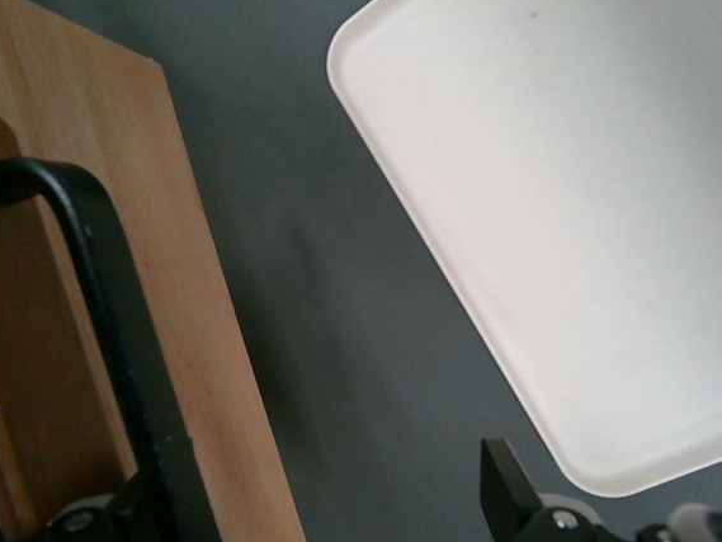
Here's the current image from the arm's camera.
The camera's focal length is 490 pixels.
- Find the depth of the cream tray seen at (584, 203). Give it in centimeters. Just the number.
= 32.8
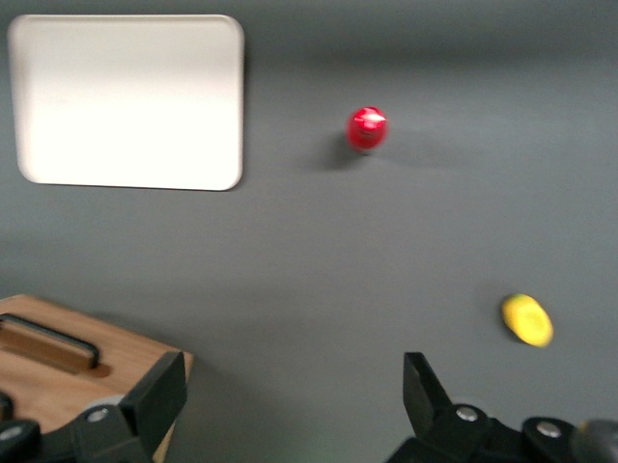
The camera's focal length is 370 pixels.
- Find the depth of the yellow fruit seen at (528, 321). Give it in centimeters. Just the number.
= 56.4
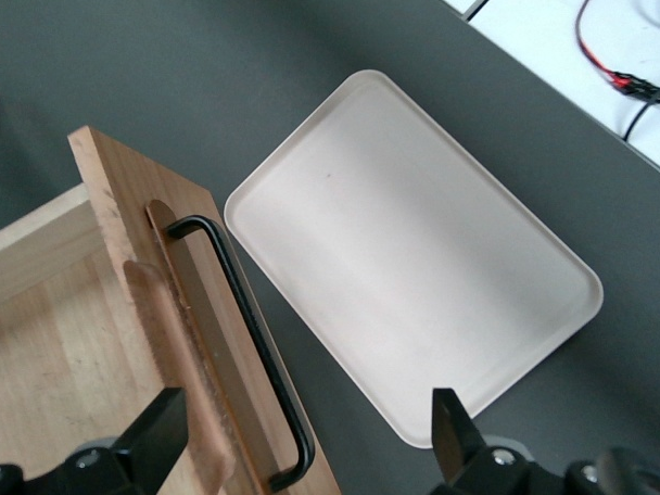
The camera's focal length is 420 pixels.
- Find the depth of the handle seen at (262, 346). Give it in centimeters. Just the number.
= 23.1
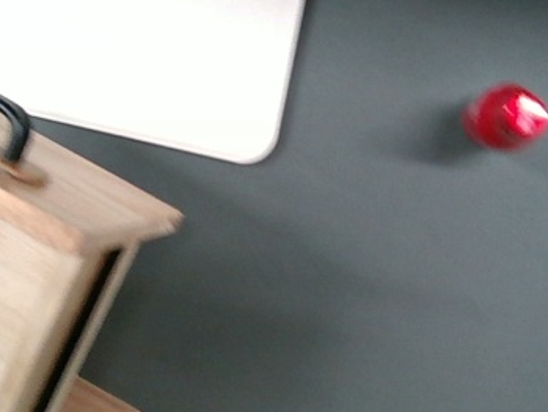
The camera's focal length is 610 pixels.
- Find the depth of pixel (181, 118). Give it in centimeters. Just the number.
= 62.0
